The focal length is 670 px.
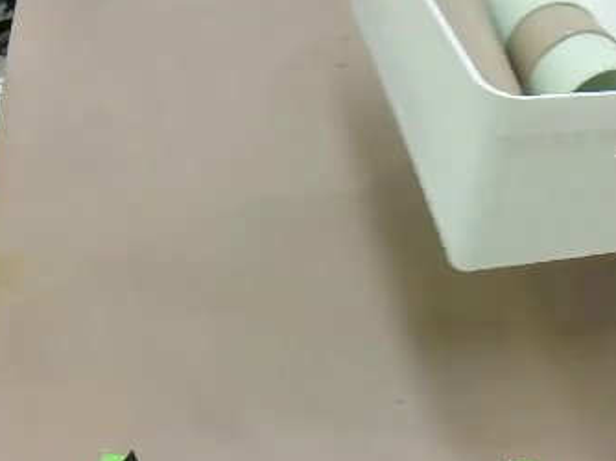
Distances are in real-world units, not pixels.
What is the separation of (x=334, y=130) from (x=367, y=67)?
0.403ft

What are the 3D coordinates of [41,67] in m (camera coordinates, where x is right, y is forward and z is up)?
(-0.334, 0.772, 0.210)

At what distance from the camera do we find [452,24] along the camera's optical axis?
1.444ft

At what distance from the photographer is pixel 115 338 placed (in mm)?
534

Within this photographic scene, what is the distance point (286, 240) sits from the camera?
607 mm

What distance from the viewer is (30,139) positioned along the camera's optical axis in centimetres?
68.9

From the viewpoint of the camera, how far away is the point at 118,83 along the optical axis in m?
0.750

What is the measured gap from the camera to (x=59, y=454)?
466 mm

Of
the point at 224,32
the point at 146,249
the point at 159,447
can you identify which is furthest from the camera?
the point at 224,32

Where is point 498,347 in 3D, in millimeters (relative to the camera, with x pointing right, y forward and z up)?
(163, 540, -98)

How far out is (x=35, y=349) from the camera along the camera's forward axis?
0.525 metres

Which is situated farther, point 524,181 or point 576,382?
point 576,382

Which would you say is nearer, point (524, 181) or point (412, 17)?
point (524, 181)

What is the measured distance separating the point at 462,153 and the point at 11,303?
418mm

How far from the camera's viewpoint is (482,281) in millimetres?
583

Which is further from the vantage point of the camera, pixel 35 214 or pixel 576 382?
pixel 35 214

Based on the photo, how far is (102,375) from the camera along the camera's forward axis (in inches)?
20.19

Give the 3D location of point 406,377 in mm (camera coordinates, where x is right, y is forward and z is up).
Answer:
(80, 521, -118)

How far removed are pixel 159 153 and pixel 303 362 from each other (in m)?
0.281

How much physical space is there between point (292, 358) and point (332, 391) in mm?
44

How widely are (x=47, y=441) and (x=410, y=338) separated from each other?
309mm

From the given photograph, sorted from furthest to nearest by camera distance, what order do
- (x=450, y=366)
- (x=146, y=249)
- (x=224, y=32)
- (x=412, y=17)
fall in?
(x=224, y=32)
(x=146, y=249)
(x=450, y=366)
(x=412, y=17)

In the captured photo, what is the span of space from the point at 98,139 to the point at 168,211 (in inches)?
5.50
